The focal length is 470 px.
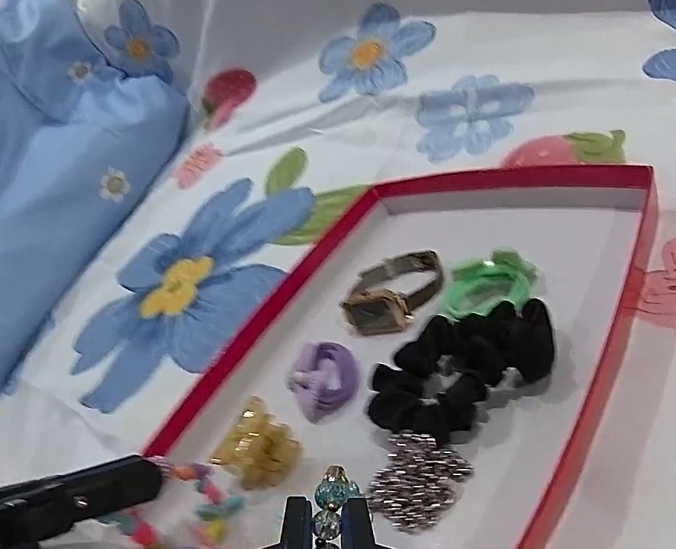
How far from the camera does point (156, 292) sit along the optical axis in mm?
440

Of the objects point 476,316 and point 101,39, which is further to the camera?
point 101,39

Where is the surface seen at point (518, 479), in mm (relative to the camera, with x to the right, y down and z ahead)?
(68, 72, 153)

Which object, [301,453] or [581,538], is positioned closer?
[581,538]

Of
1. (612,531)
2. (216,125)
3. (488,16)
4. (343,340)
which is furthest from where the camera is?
(216,125)

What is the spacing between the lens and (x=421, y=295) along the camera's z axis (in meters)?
0.254

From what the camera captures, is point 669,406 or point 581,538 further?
point 669,406

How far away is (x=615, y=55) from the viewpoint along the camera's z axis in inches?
12.96

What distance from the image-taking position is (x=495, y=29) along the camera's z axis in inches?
15.95

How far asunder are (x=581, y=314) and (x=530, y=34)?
32.3cm

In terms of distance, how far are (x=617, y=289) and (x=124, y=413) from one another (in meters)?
0.328

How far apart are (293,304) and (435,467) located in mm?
171

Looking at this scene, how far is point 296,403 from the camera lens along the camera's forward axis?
0.249m

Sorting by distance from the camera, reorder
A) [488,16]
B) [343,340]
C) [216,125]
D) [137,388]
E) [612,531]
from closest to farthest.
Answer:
[612,531], [343,340], [137,388], [488,16], [216,125]

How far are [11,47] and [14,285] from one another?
1.650ft

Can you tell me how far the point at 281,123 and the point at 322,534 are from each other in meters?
0.500

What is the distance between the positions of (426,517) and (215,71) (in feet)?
2.134

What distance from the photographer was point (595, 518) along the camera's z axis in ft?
0.415

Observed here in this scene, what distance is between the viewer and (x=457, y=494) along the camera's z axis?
0.159 meters

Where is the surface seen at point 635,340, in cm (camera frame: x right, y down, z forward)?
(12.9, 2.1, 17.3)

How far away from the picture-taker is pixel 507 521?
0.463ft

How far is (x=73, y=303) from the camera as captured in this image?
0.536 metres

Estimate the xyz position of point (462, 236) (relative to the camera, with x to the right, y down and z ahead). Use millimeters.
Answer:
(79, -26, 293)
